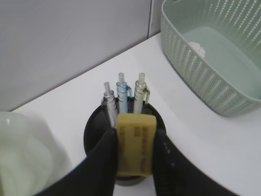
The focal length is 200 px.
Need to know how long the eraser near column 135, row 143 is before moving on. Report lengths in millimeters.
35 mm

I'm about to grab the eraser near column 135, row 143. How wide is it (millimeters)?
18 mm

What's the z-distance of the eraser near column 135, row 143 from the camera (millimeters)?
105 mm

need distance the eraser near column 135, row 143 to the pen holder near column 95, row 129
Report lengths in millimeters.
115 mm

